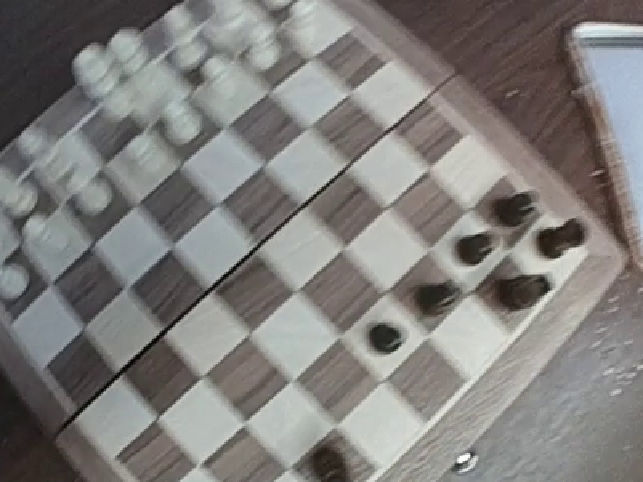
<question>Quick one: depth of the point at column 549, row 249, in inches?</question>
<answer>10.2 in</answer>
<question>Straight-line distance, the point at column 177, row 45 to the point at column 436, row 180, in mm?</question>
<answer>160 mm</answer>
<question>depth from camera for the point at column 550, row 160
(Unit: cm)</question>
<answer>30.5 cm</answer>
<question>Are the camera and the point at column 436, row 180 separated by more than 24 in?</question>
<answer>Nope</answer>
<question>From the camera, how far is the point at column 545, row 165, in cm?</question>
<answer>27.7 cm</answer>
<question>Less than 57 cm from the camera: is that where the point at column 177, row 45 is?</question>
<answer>Yep</answer>
